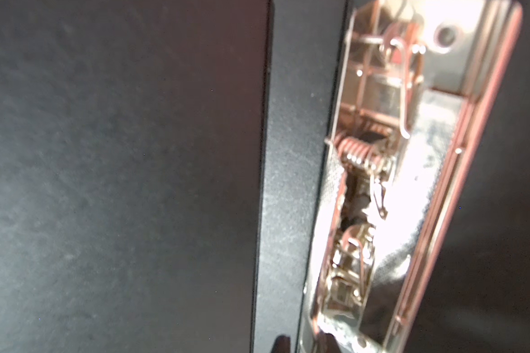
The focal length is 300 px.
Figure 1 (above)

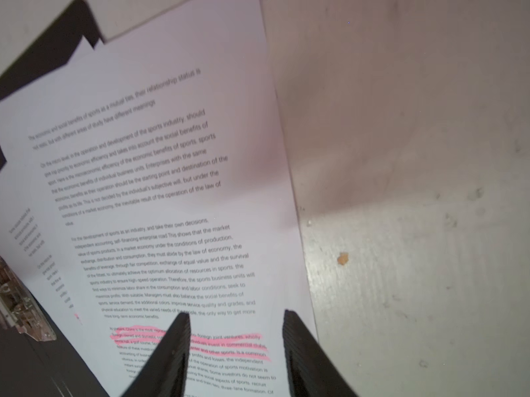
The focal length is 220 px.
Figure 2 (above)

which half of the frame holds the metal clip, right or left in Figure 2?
Left

